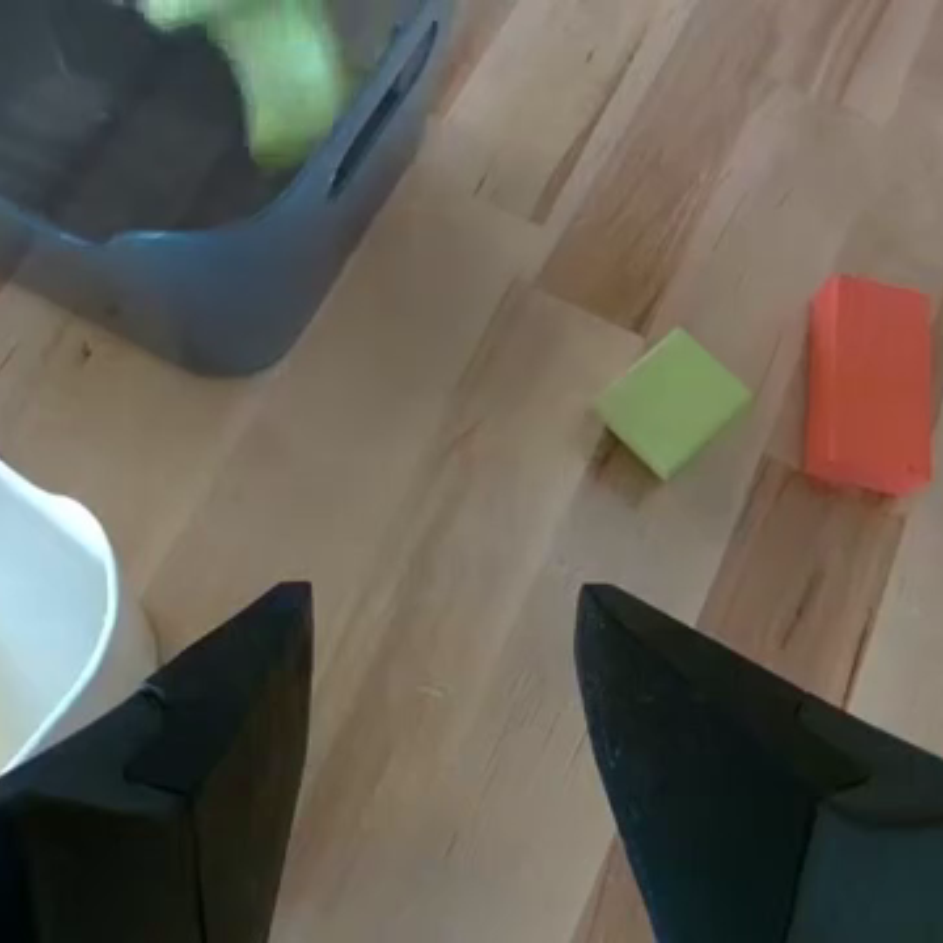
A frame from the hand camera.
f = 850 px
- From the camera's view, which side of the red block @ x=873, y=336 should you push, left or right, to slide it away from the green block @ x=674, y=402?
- left
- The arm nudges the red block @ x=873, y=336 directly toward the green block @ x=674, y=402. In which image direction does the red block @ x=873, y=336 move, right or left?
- left
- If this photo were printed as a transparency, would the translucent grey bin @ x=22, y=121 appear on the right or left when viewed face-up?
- left
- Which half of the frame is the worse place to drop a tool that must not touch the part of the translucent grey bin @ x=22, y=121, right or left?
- left
